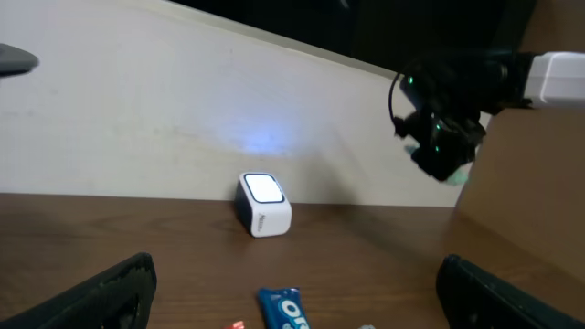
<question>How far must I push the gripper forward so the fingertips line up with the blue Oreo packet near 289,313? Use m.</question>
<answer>About 0.179 m, forward only.</answer>
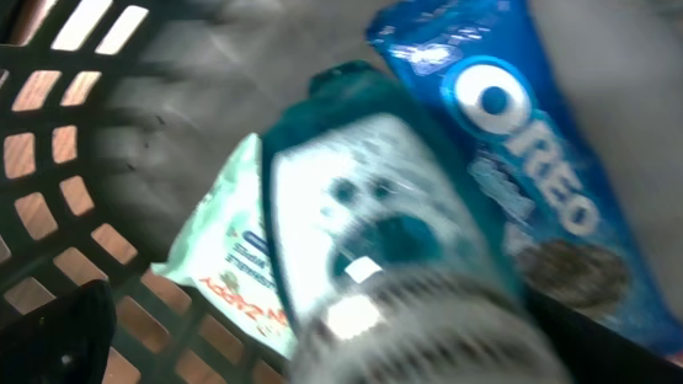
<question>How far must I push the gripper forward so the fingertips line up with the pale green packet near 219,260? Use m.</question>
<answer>About 0.072 m, forward only.</answer>
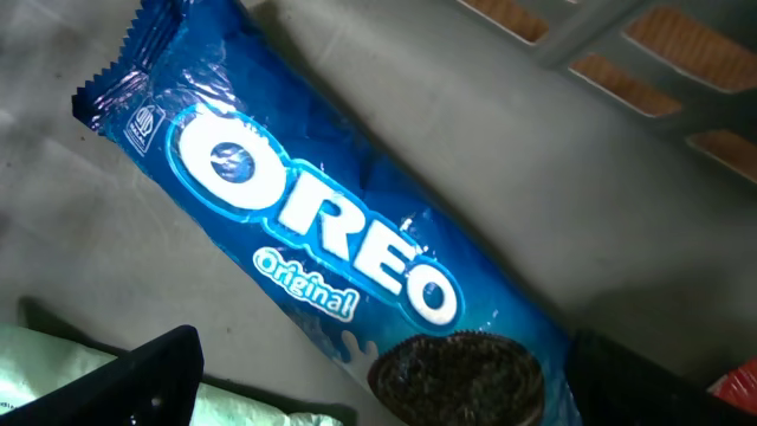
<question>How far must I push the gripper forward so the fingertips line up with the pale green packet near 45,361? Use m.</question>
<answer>About 0.018 m, forward only.</answer>
